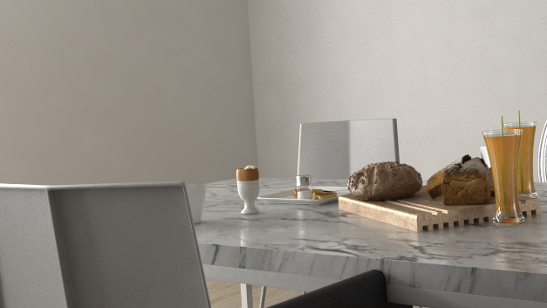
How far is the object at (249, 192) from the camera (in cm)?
170.4
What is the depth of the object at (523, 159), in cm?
160.5
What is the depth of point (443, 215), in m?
1.541
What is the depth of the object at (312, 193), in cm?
187.7
